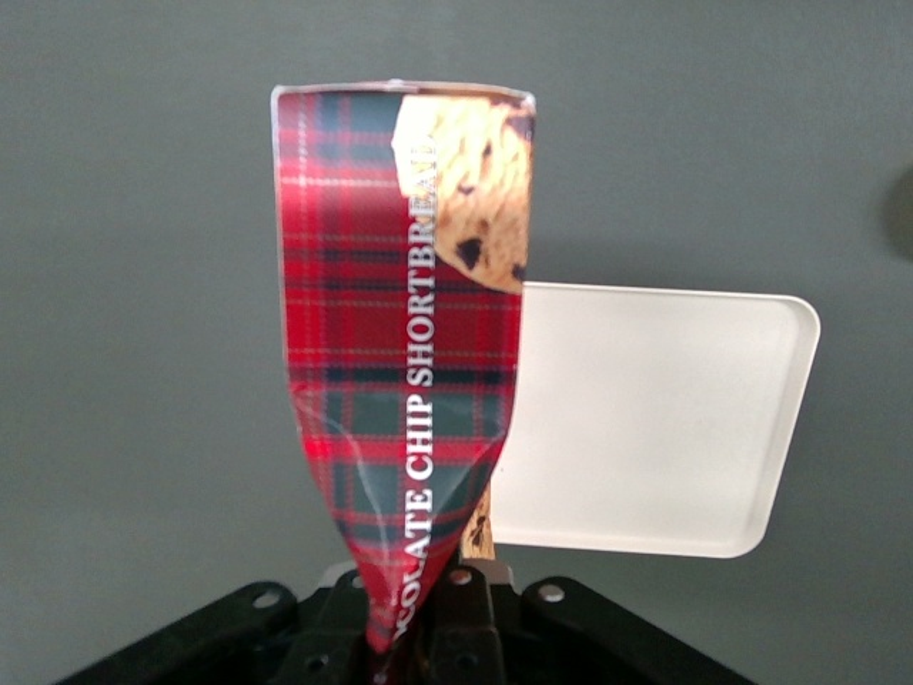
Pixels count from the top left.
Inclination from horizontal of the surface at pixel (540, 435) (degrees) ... 0 degrees
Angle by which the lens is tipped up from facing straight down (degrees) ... 20 degrees
